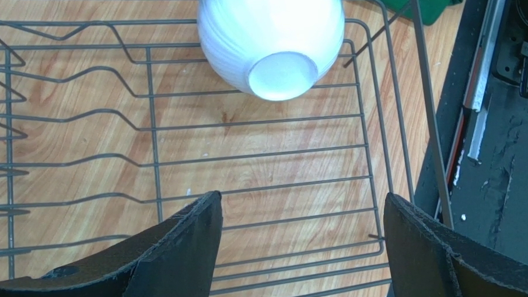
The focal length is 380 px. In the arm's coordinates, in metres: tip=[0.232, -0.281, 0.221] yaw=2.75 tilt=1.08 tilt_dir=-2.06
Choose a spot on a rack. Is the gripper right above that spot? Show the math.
Rack: pixel (90, 126)
Where the gripper would land: (261, 220)
Offset right in the image: about -0.154 m
Offset up in the image: about 0.079 m
Image right, in the arm's axes = (cos(yaw), sin(yaw)) = (cos(2.75), sin(2.75)) = (-0.924, 0.382)
Image up, in the arm's axes = (-sin(yaw), cos(yaw)) = (-0.382, -0.924)
Move = offset right * image right + offset up * image up = -0.154 * (-0.924, 0.382) + 0.079 * (-0.382, -0.924) = (0.112, -0.132) m
New position = tip + move = (0.232, -0.281) + (0.112, -0.132) = (0.344, -0.413) m
Distance to move = sqrt(0.112^2 + (-0.132)^2) = 0.173 m
Lined up (within 0.02 m)? 0.173 >= 0.02, so no
